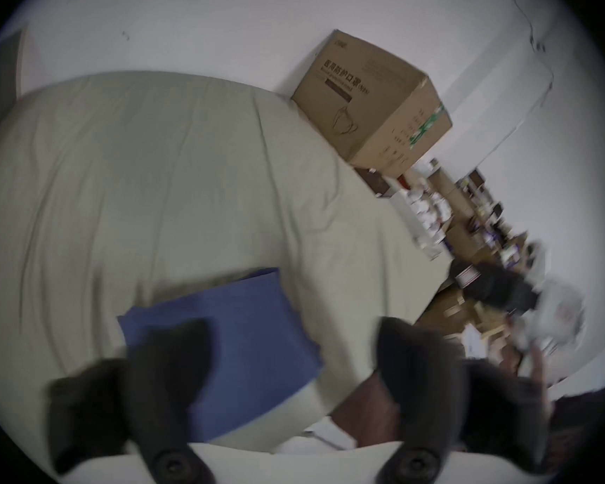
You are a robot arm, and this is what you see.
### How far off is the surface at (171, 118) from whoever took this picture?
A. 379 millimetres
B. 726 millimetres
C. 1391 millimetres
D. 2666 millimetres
A

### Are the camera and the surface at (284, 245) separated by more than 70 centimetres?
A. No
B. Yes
A

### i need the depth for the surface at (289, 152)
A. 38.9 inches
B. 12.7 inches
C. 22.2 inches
C

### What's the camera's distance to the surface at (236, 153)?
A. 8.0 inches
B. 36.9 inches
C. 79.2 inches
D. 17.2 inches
D

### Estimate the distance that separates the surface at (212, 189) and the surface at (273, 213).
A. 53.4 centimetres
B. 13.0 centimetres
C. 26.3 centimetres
B

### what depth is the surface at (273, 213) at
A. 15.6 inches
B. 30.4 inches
A

